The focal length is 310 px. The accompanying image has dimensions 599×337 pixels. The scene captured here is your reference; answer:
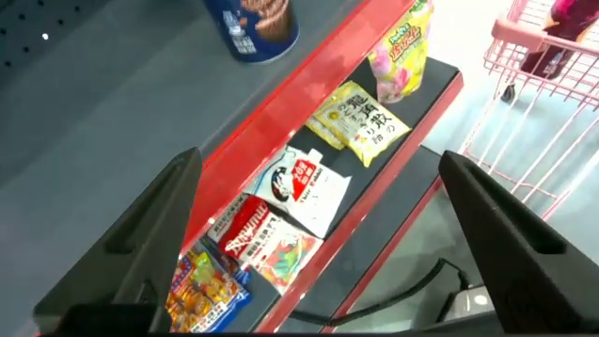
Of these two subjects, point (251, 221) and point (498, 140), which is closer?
point (251, 221)

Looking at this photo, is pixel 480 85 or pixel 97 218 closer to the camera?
pixel 97 218

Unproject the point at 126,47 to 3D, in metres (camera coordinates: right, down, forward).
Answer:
(-0.187, -0.131, 0.333)

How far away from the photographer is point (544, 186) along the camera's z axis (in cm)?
103.5

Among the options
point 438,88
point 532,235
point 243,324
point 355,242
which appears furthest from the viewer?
point 355,242

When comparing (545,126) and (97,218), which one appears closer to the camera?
(97,218)

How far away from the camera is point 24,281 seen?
0.224 metres

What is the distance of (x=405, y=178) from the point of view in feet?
3.321

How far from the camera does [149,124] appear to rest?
0.268 metres

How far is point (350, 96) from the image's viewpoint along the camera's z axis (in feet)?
2.341

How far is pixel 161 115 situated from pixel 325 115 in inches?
18.58

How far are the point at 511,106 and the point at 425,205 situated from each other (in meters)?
0.536

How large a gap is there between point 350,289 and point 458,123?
0.742m

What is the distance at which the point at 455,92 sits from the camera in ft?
2.341

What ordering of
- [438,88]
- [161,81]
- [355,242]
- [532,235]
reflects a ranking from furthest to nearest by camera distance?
1. [355,242]
2. [438,88]
3. [161,81]
4. [532,235]

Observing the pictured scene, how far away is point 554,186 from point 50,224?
4.325 ft

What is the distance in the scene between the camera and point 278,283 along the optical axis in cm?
57.4

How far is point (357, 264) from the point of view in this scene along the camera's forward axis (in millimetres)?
939

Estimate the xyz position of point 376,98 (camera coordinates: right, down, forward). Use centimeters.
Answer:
(17.9, -16.1, 71.5)

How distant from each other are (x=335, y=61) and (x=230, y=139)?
0.116 meters

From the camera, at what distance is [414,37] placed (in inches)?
24.33

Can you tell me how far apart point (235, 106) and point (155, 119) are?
0.254ft

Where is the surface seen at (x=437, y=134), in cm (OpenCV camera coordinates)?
(52.4, -12.9, 116.3)
